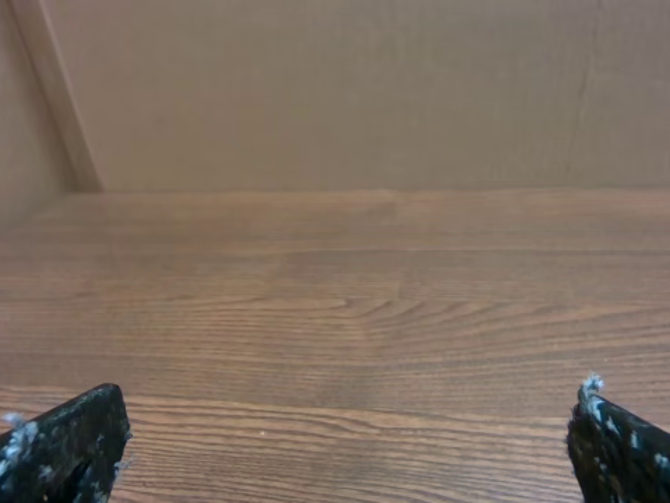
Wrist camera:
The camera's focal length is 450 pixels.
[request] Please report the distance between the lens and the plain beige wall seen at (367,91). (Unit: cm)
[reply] 56.8
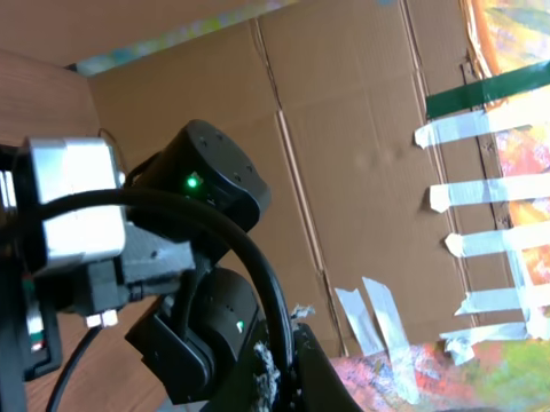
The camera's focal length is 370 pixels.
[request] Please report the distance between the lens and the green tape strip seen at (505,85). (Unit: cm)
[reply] 74.1
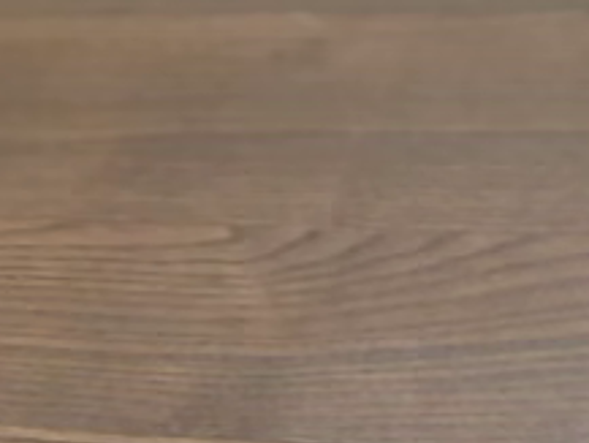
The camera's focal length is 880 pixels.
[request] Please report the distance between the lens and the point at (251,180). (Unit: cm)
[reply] 44.6
